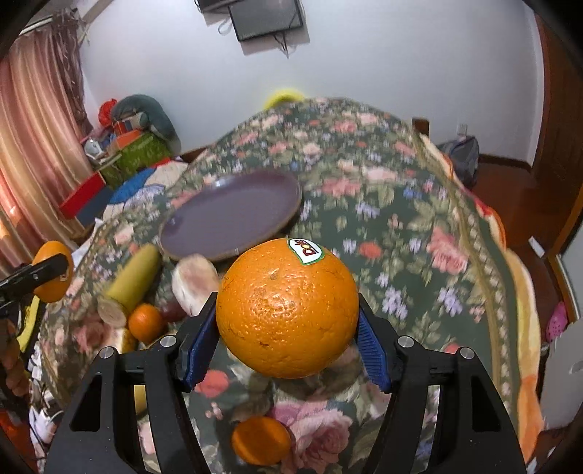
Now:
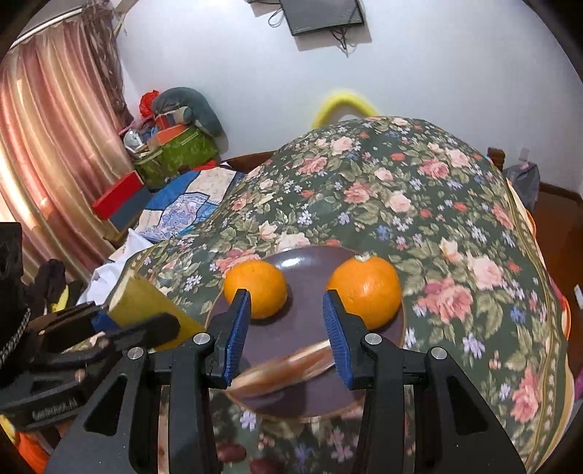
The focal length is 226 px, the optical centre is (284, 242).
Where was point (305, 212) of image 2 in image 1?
[238, 164]
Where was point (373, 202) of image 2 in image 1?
[289, 151]
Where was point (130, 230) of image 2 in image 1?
[97, 220]
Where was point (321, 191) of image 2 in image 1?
[250, 150]
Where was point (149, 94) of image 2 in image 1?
[108, 103]
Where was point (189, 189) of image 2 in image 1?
[147, 183]
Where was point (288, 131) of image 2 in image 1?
hidden
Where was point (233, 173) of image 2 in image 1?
[186, 165]
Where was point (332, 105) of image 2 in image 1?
[274, 102]
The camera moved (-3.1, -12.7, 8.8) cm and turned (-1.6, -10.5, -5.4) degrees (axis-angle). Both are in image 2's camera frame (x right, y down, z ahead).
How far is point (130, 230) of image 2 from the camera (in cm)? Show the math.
Match in image 1: (97, 220)
Lens distortion: too large to triangulate
Depth ≈ 67.1 cm
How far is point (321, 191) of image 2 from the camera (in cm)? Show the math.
Match in image 1: (250, 150)
Lens distortion: too large to triangulate
Depth ≈ 36.0 cm
